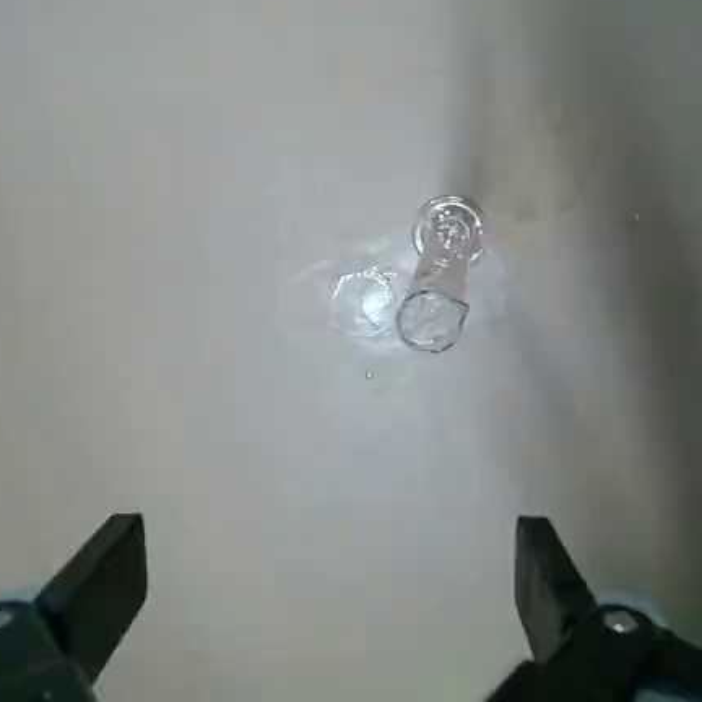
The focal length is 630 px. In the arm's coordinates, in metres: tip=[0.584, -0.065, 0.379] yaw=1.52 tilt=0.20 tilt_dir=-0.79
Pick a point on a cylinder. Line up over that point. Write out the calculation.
Cylinder: pixel (439, 272)
Where the gripper would land: (428, 258)
Offset right in the image ~ 0.010 m
Offset up in the image ~ -0.011 m
Image right, in the arm's axes = (cos(yaw), sin(yaw)) = (cos(1.52), sin(1.52)) = (0.051, 0.999)
Image up, in the arm's axes = (-sin(yaw), cos(yaw)) = (-0.999, 0.051)
Move = offset right * image right + offset up * image up = 0.010 * (0.051, 0.999) + (-0.011) * (-0.999, 0.051) = (0.011, 0.009) m
New position = tip + move = (0.584, -0.065) + (0.011, 0.009) = (0.595, -0.056) m
Distance to move = sqrt(0.011**2 + 0.009**2) = 0.014 m
Already lined up (within 0.02 m)? 0.014 < 0.02, so yes
